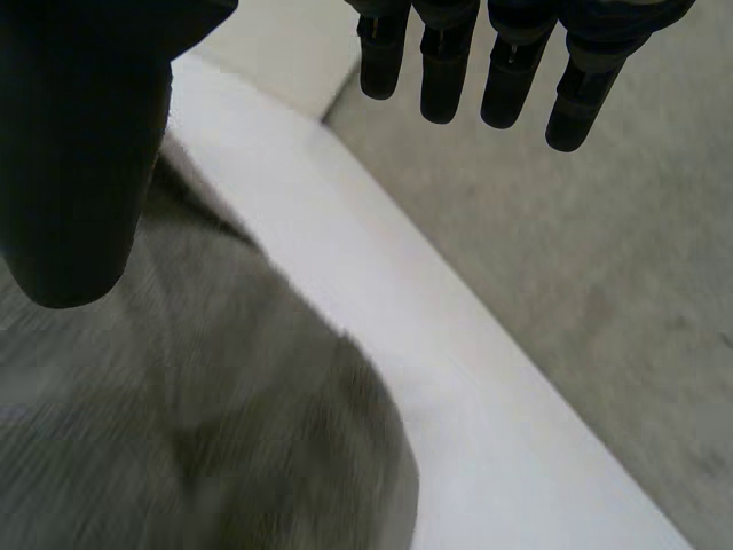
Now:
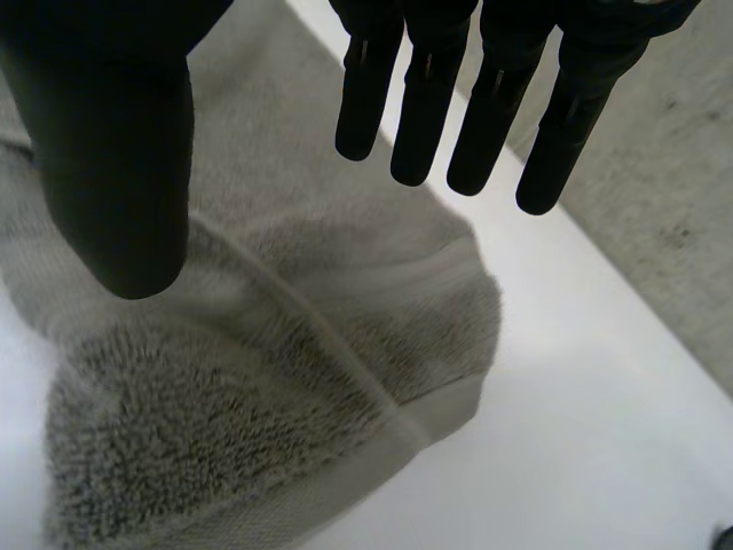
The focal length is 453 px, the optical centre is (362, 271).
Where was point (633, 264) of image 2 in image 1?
[661, 485]
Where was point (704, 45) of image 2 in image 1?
[705, 272]
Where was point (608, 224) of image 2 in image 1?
[628, 436]
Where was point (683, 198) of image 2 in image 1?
[707, 420]
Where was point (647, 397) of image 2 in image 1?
out of view
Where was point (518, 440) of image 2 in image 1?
out of view
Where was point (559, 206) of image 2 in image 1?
[573, 411]
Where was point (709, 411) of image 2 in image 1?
out of view
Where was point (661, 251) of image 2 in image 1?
[691, 475]
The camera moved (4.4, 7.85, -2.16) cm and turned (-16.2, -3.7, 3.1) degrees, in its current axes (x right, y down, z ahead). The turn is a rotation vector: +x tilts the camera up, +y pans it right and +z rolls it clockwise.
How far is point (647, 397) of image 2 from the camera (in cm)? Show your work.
Match in image 1: out of view, so can't triangulate
Depth by eye ≈ 36.1 cm
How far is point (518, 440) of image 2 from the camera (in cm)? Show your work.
Match in image 1: out of view, so can't triangulate
Depth by eye ≈ 24.5 cm
